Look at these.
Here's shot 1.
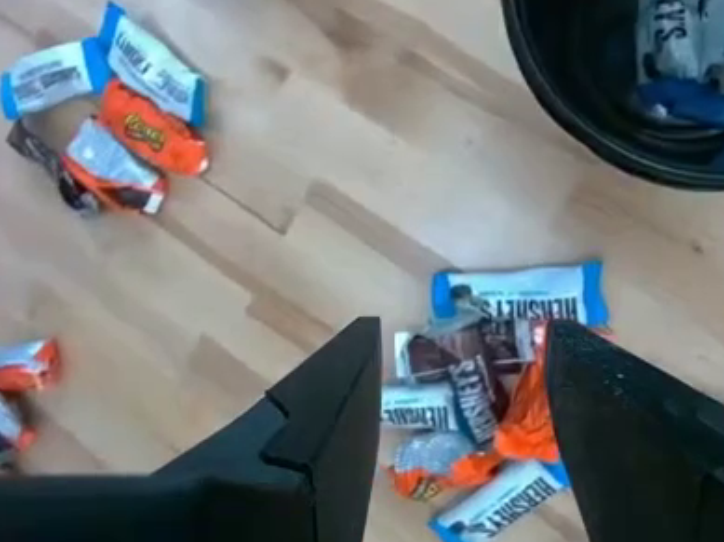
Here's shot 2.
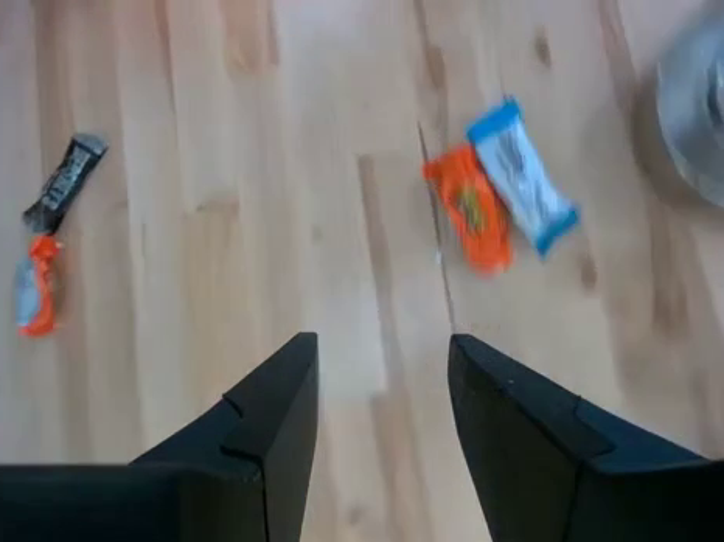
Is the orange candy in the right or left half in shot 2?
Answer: right
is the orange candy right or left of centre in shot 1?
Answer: left
